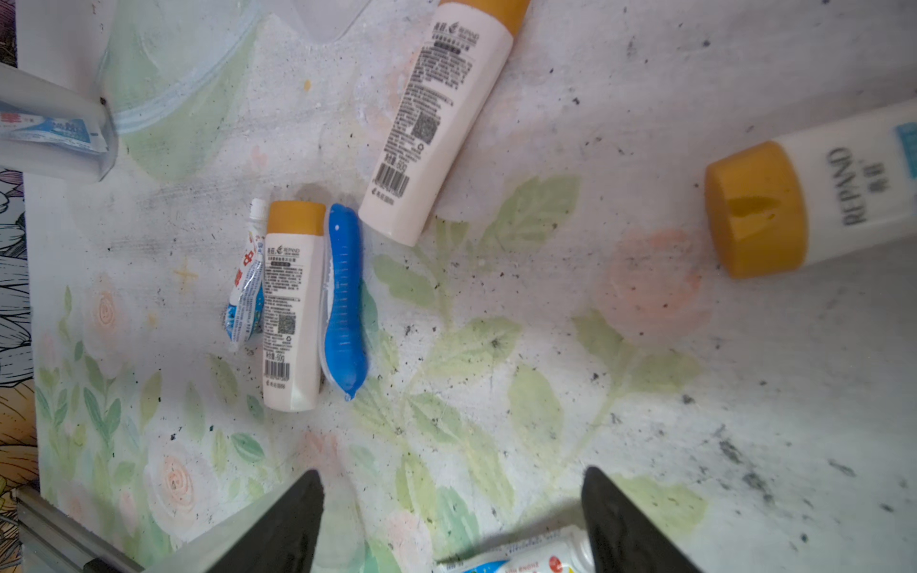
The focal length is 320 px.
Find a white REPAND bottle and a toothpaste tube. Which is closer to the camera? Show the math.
White REPAND bottle: at (294, 241), depth ≈ 19.1 cm
Toothpaste tube: at (246, 297), depth ≈ 22.0 cm
Depths: 19.1 < 22.0
Closer to the camera: white REPAND bottle
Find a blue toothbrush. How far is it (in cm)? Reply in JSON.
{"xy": [345, 355], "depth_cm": 19.0}
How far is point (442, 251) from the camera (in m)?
0.18
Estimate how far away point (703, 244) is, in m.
0.13
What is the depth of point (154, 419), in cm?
29.5
